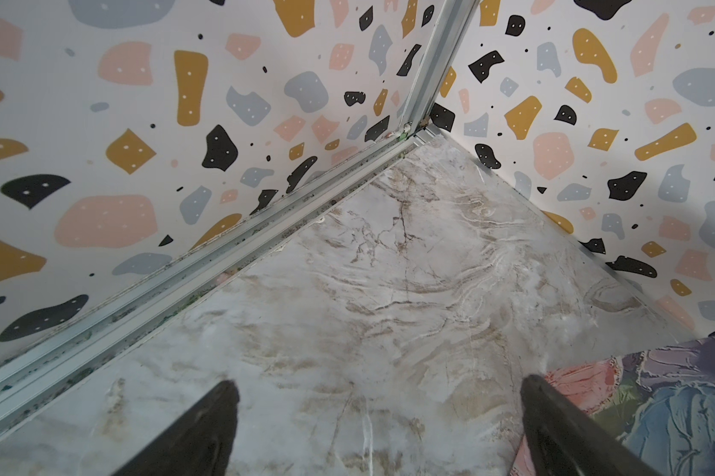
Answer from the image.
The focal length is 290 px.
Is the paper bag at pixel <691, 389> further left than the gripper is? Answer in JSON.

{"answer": false}

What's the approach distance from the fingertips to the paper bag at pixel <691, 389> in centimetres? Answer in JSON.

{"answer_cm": 4.6}

